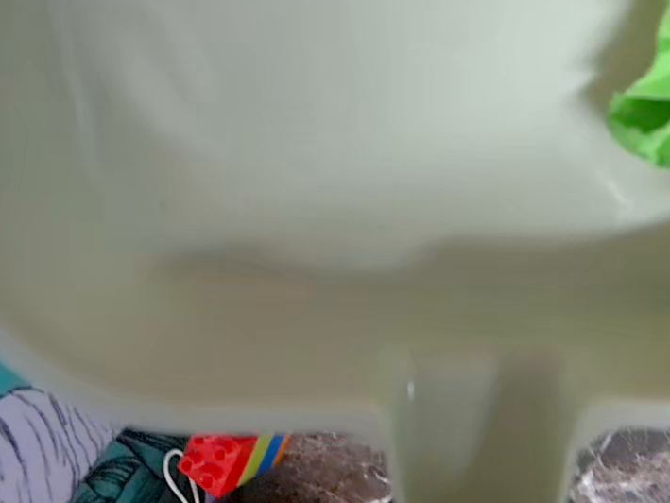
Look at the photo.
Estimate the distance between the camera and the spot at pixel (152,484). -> 495 millimeters
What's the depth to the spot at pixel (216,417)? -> 76 millimeters
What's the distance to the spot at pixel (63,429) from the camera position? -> 437 millimeters
